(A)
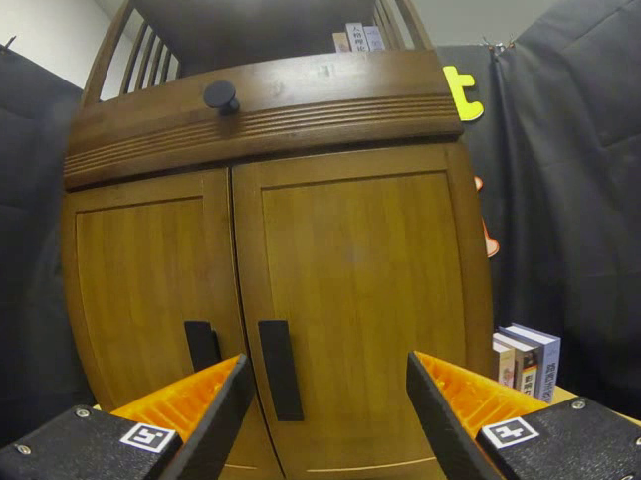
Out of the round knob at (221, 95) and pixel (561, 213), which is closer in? The round knob at (221, 95).
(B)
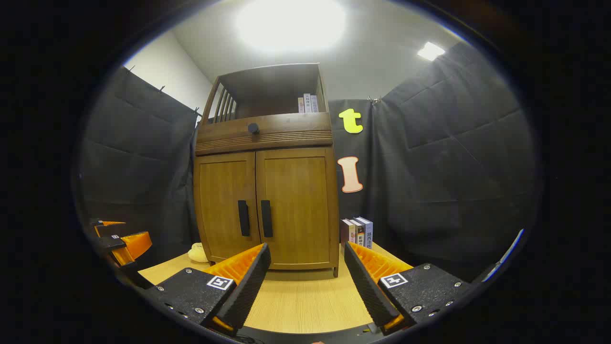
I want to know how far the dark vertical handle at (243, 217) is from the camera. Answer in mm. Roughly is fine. 537 millimetres.
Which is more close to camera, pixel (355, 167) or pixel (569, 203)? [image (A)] Pixel (355, 167).
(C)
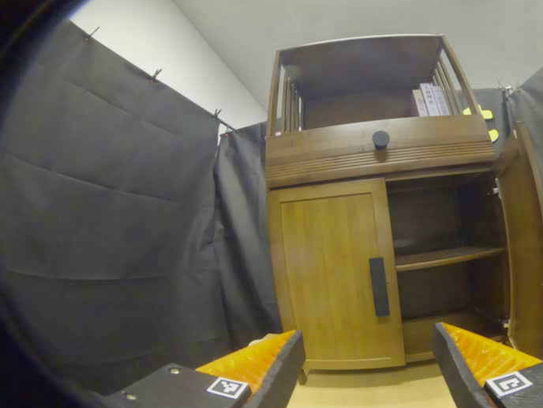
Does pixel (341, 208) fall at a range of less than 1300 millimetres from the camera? Yes.
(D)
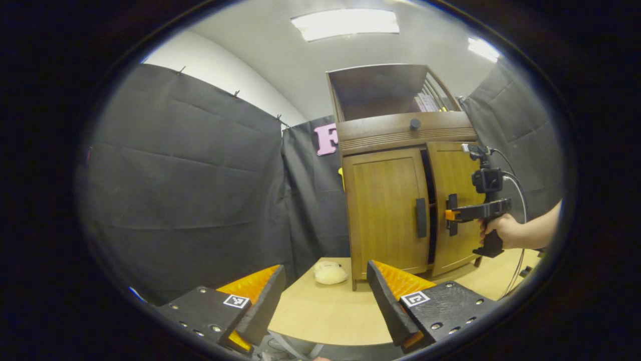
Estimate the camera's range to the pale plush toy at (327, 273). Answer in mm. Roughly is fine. 684 millimetres.
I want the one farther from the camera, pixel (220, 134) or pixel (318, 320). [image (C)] Pixel (220, 134).
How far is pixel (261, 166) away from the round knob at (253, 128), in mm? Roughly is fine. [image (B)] 166 millimetres.
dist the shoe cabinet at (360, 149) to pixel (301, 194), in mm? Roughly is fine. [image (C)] 200 millimetres.
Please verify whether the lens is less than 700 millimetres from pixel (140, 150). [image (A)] Yes.
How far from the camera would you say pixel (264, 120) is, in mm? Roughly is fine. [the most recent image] 1581 millimetres.
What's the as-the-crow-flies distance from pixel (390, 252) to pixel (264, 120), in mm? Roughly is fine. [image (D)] 1758 millimetres.
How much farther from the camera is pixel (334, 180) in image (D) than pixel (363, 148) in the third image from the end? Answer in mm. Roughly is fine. 374 millimetres.
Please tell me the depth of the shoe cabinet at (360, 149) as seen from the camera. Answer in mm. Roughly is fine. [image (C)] 602 millimetres.
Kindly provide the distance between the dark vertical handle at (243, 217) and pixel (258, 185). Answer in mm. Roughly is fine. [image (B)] 156 millimetres.
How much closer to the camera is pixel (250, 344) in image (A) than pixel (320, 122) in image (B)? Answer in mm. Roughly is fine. 192 millimetres.
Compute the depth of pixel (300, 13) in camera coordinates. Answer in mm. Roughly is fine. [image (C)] 1836 millimetres.
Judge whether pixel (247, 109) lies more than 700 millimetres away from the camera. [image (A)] No.
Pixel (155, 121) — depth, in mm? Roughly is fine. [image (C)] 1323 millimetres.
